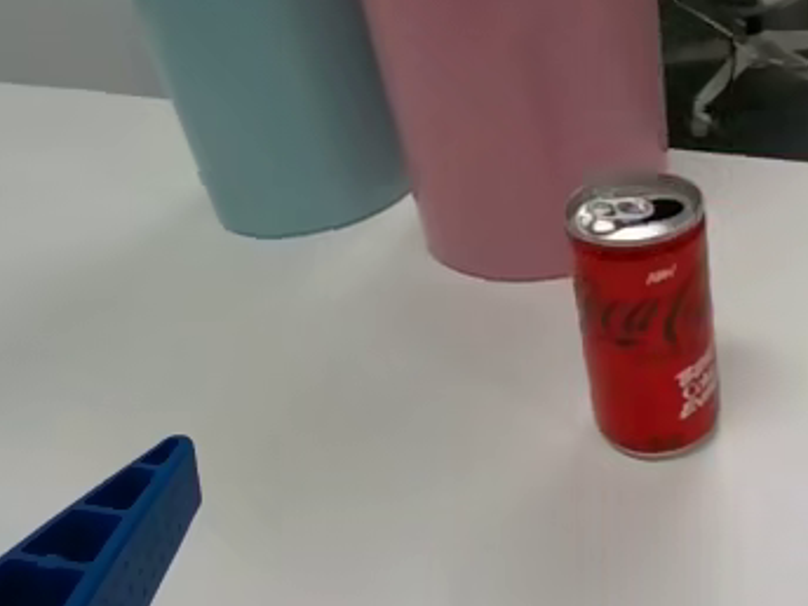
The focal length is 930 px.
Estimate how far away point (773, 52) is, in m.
2.60
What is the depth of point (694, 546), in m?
0.33
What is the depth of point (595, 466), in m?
0.37
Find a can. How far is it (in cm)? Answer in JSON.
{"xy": [642, 313], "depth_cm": 33.2}
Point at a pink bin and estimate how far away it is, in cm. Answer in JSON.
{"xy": [503, 31], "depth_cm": 42.7}
